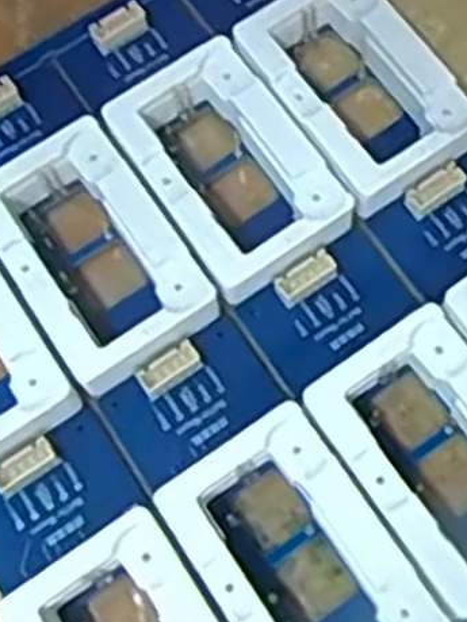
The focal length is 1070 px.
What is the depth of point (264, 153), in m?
0.27
